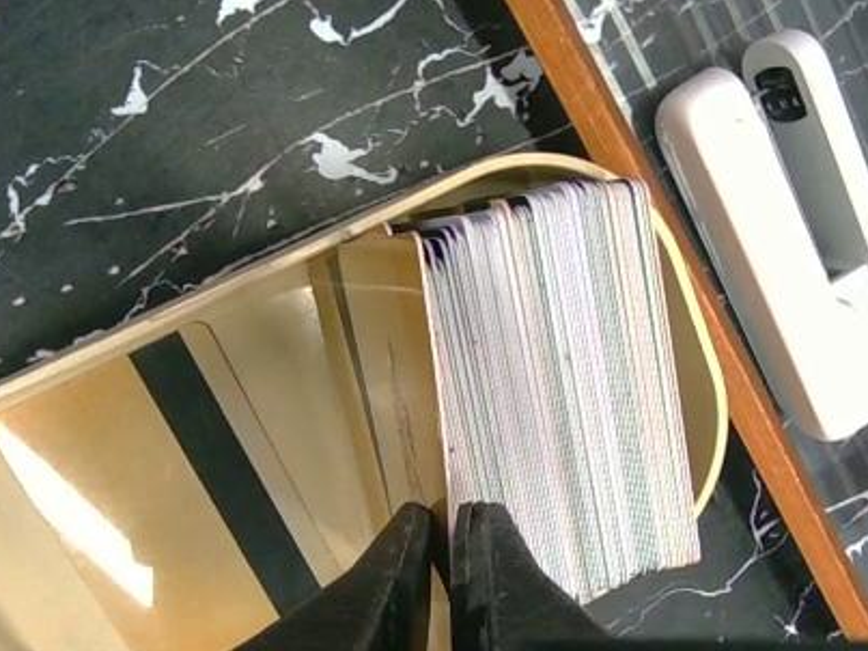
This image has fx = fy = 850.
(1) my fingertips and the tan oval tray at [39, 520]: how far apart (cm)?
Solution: About 10.9 cm from the tan oval tray at [39, 520].
